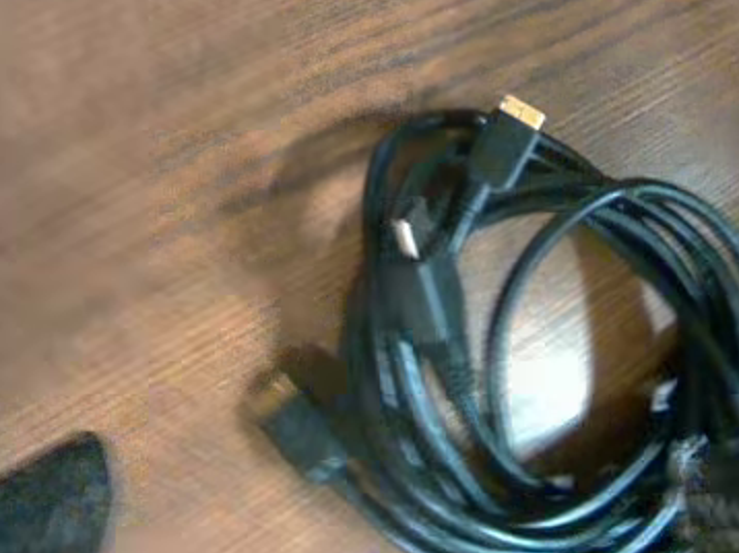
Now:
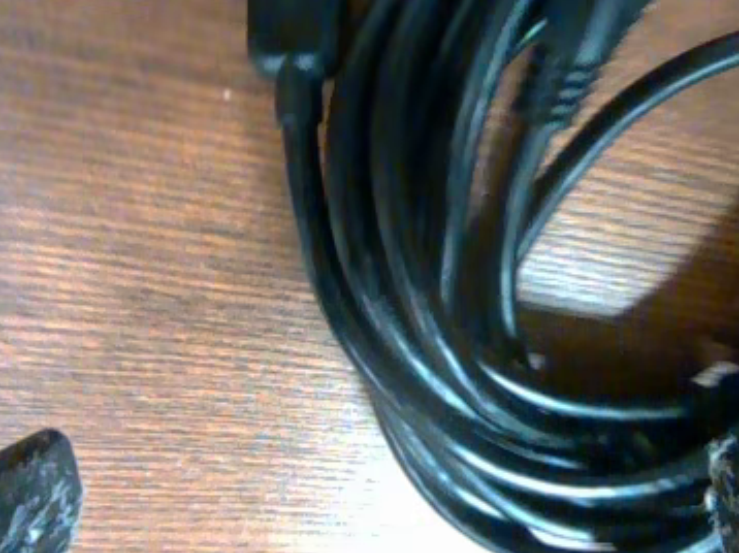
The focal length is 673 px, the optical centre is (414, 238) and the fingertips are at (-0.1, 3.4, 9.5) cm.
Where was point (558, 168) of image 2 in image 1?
[488, 396]
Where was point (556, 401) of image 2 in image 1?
[589, 508]
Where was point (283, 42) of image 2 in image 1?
[315, 462]
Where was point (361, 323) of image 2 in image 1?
out of view
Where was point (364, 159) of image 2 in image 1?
[394, 481]
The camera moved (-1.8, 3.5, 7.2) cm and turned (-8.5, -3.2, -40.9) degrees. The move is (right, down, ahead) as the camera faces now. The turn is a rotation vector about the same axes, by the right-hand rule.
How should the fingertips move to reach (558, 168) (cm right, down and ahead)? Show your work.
Same point in image 1: (488, 396)
Lens distortion: small
With the camera's turn undone = (488, 396) rotated by (8.5, 3.2, 40.9) degrees = (435, 324)
Parallax in y = 324 - 168 = 156 px
Pixels from centre = 324 - 238 = 86 px
Depth = (focal length * move down - pixels from centre * move ahead) / parallax = (673 * 3.5 - 86 * 7.2) / 156 = (2355.5 - 619.2) / 156 = 1736.3 / 156 = 11.1 cm
Right of the camera = (x - centre x) * depth / focal length = (558 - 414) * 11.1 / 673 = 2.4 cm
Down from the camera = (y - centre y) * depth / focal length = (168 - 238) * 11.1 / 673 = -1.2 cm
Offset = (right, down, depth) - fingertips = (2.4, -1.2, 11.1) - (-0.1, 3.4, 9.5) = (2.5, -4.6, 1.6) cm
Would the fingertips close on that exact spot? no
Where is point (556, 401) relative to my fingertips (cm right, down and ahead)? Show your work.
Same point in image 1: (589, 508)
Lens distortion: small
With the camera's turn undone = (589, 508) rotated by (8.5, 3.2, 40.9) degrees = (438, 465)
Parallax in x = 438 - 556 = -118 px
Pixels from centre = 438 - 414 = 24 px
Depth = (focal length * move right - pixels from centre * move ahead) / parallax = (673 * (-1.8) - 24 * 7.2) / (-118) = (-1211.4 - 172.8) / (-118) = -1384.2 / (-118) = 11.7 cm
Right of the camera = (x - centre x) * depth / focal length = (556 - 414) * 11.7 / 673 = 2.5 cm
Down from the camera = (y - centre y) * depth / focal length = (401 - 238) * 11.7 / 673 = 2.8 cm
Offset = (right, down, depth) - fingertips = (2.5, 2.8, 11.7) - (-0.1, 3.4, 9.5) = (2.6, -0.6, 2.2) cm
Would the fingertips close on that exact spot? no
